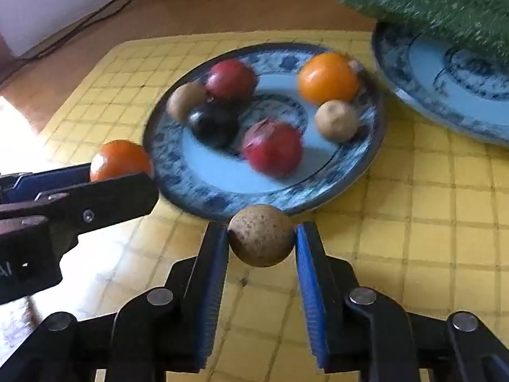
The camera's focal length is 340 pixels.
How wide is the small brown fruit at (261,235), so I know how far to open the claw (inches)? 1.0
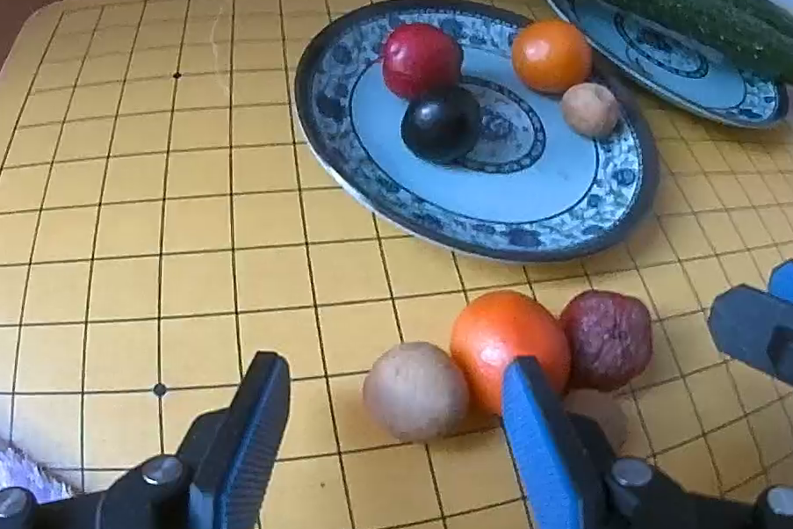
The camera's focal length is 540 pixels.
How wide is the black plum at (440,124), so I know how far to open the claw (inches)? 1.2
